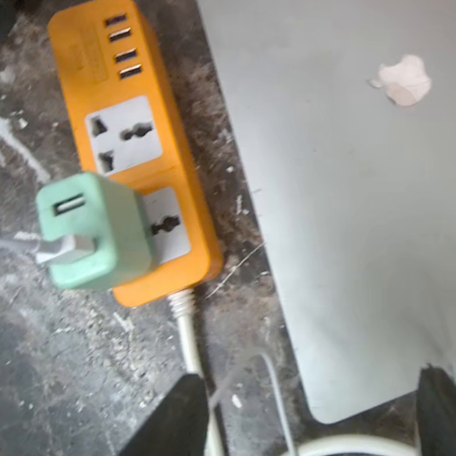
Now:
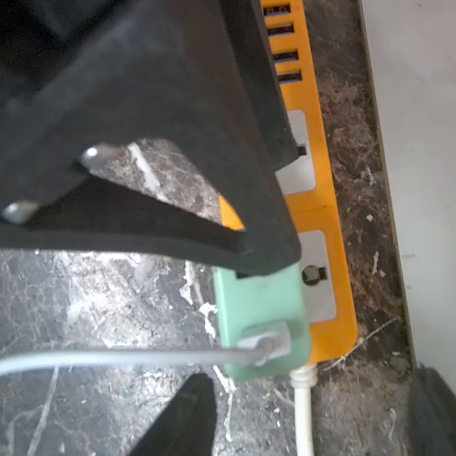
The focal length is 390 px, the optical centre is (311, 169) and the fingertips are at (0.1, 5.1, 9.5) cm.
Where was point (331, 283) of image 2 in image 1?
[184, 226]
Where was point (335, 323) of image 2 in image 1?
[190, 256]
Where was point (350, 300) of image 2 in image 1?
[200, 235]
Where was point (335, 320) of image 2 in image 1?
[189, 253]
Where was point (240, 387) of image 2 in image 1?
[137, 325]
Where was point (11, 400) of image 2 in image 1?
out of view
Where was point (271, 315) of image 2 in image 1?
[75, 231]
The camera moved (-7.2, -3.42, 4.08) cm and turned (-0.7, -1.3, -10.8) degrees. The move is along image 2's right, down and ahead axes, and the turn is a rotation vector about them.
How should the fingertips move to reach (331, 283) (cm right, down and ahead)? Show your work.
In image 1: (184, 226)
Lens distortion: small
With the camera's turn undone = (184, 226) rotated by (0.7, 1.3, 10.8) degrees = (186, 197)
Parallax in x = 186 - 331 = -145 px
Pixels from centre = 186 - 311 = -125 px
Depth = (focal length * move right - pixels from centre * move ahead) / parallax = (390 * (-7.2) - (-125) * 4.08) / (-145) = (-2808 - (-510)) / (-145) = -2298 / (-145) = 15.8 cm
Right of the camera ≈ 0.8 cm
Down from the camera ≈ 4.3 cm
From the fingertips = (right, down, depth) - fingertips = (0.8, 4.3, 15.8) - (0.1, 5.1, 9.5) = (0.7, -0.8, 6.3) cm
Is that point where the fingertips would close? no
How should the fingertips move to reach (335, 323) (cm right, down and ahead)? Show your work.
In image 1: (190, 256)
Lens distortion: small
With the camera's turn undone = (190, 256) rotated by (0.7, 1.3, 10.8) degrees = (186, 227)
Parallax in x = 186 - 335 = -149 px
Pixels from centre = 186 - 311 = -125 px
Depth = (focal length * move right - pixels from centre * move ahead) / parallax = (390 * (-7.2) - (-125) * 4.08) / (-149) = (-2808 - (-510)) / (-149) = -2298 / (-149) = 15.4 cm
Right of the camera ≈ 1.0 cm
Down from the camera ≈ 5.7 cm
From the fingertips = (right, down, depth) - fingertips = (1.0, 5.7, 15.4) - (0.1, 5.1, 9.5) = (0.9, 0.6, 5.9) cm
Is that point where the fingertips would close? no
